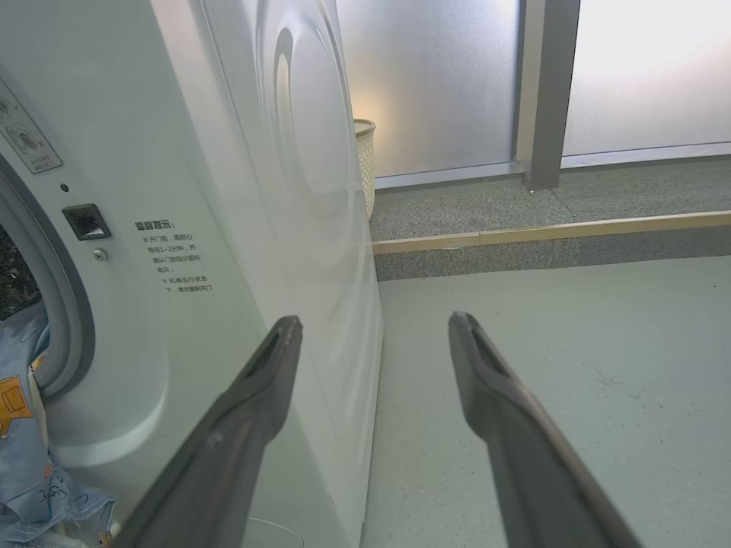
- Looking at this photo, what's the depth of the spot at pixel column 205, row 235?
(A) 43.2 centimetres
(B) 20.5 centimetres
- (B) 20.5 centimetres
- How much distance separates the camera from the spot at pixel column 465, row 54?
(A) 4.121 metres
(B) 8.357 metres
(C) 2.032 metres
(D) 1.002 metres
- (D) 1.002 metres
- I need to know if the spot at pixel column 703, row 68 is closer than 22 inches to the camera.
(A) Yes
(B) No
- (B) No
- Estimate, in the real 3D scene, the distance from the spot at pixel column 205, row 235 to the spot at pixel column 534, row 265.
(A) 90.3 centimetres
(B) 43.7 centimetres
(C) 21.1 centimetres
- (A) 90.3 centimetres
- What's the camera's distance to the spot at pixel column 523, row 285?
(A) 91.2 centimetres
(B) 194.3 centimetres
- (A) 91.2 centimetres
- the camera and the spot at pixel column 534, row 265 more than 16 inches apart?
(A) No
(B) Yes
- (B) Yes
